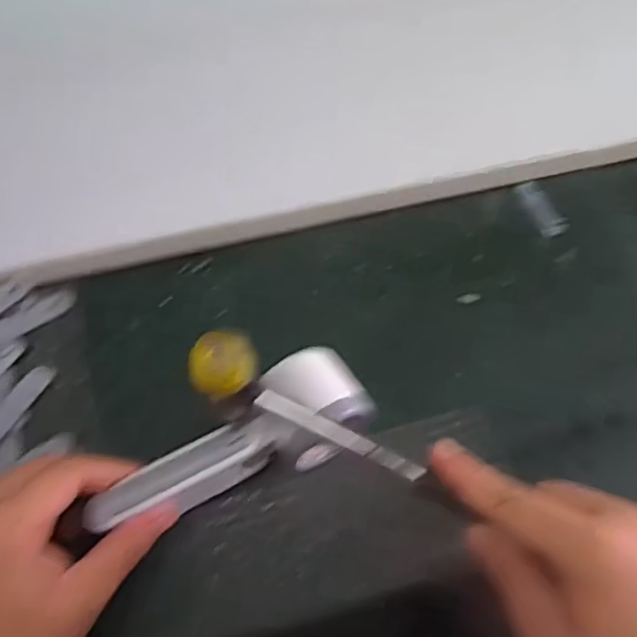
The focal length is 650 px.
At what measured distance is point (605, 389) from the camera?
1.428 feet

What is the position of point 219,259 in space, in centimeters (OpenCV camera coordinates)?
(-7.3, -4.4, 49.9)

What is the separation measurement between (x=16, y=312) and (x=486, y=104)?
1.602ft

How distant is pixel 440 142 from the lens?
686 mm

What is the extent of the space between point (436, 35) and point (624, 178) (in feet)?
0.83

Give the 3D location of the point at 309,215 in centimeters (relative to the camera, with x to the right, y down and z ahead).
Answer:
(-0.6, -7.9, 50.4)

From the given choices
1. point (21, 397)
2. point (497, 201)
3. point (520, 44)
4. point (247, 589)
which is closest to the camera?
point (247, 589)

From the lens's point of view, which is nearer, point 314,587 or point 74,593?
point 74,593

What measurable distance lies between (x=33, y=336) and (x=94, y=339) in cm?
4.3

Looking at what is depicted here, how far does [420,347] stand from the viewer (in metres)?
0.46

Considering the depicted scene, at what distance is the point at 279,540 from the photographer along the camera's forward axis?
400 millimetres

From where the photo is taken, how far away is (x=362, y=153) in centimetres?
67.4

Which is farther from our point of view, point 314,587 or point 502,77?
point 502,77

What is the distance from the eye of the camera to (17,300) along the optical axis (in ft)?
1.55

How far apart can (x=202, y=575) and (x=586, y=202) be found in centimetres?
39.5

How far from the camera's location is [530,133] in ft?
2.23

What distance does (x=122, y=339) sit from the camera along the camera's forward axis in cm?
46.3

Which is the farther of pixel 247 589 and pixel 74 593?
pixel 247 589

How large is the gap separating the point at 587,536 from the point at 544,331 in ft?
0.70

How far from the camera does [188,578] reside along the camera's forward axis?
383 mm

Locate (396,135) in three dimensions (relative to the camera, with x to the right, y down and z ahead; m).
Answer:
(0.082, -0.189, 0.677)

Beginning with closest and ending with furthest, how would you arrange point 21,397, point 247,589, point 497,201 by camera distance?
point 247,589 → point 21,397 → point 497,201

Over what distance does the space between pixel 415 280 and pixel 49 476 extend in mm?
279
